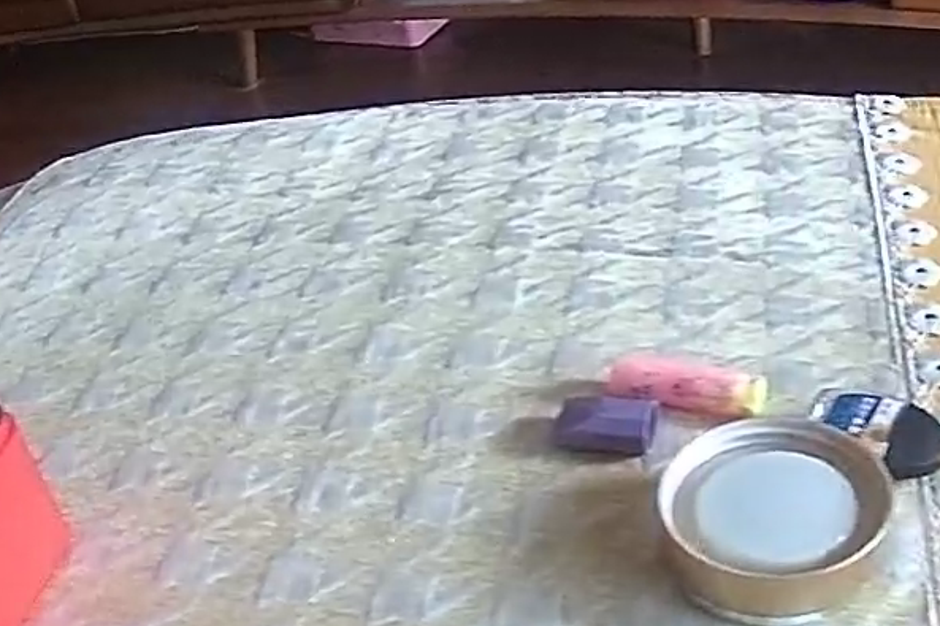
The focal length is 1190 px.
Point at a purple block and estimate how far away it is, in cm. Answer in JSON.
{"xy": [620, 427], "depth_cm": 42.5}
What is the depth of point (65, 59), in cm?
223.1
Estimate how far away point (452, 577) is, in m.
0.397
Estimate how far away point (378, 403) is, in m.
0.475
